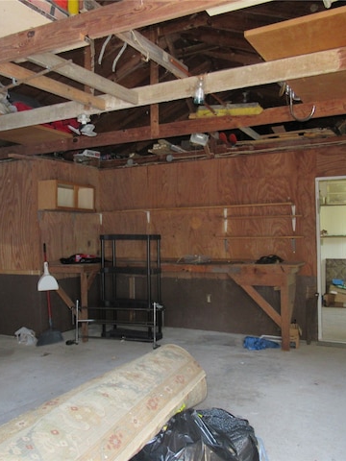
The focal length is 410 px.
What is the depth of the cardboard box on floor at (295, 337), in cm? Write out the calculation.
Endpoints: (295, 323), (295, 348)
True size: about 31.3 cm
Apparent size = 348 - 323 = 25 px
Distance = focal length * true size / apparent size = 410 * 31.3 / 25 = 513.3 cm
